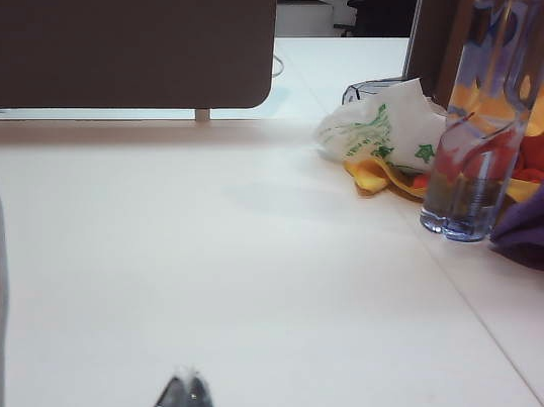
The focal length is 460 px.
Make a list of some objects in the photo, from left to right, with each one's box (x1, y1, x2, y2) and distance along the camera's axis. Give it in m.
white plastic bag: [314, 79, 445, 173], 0.460 m
yellow cloth: [344, 158, 540, 202], 0.495 m
purple cloth: [490, 185, 544, 270], 0.361 m

